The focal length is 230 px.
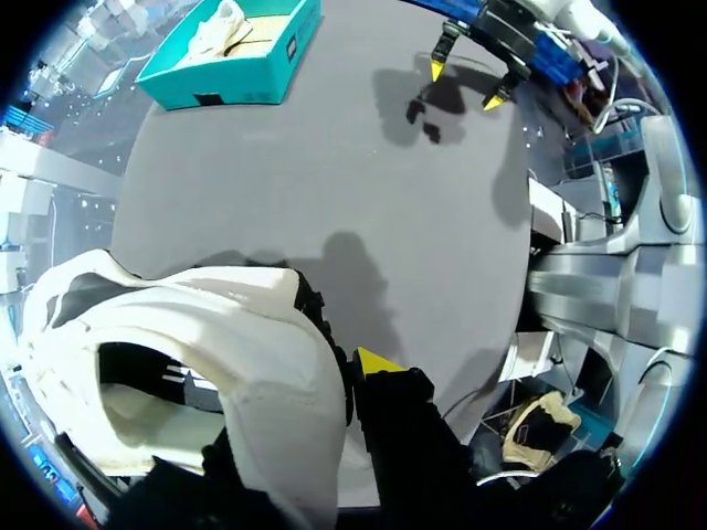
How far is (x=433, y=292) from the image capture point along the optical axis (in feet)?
1.354

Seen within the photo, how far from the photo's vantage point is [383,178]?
1.295 feet

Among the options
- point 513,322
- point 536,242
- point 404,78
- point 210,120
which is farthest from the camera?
point 536,242

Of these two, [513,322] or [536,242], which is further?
[536,242]

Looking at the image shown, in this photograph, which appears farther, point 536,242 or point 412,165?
point 536,242

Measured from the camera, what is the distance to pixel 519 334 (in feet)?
2.250

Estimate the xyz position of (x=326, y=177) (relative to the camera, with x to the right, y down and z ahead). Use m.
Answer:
(-0.034, -0.150, 0.384)

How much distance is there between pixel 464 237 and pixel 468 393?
1.186ft

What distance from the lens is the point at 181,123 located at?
13.41 inches

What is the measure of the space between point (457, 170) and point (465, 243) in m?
0.150

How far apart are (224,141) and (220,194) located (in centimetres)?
10.9

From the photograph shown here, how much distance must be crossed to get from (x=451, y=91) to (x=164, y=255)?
28.53 inches

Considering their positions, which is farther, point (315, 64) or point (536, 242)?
point (536, 242)

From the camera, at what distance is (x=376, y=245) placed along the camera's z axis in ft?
1.305

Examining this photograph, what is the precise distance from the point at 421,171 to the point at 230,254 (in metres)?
0.378

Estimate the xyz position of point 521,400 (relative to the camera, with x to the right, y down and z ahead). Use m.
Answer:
(1.331, 1.028, 1.160)

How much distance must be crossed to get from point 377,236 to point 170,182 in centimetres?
42.0

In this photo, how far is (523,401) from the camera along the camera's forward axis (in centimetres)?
114.1

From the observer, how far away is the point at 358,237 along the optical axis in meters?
0.394

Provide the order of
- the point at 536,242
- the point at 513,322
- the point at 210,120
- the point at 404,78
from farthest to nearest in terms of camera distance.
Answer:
the point at 536,242 > the point at 513,322 > the point at 404,78 > the point at 210,120

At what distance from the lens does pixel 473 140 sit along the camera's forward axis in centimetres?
41.2

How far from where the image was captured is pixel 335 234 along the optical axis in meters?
0.390

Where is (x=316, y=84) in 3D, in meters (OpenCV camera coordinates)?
(-0.060, -0.367, 0.371)
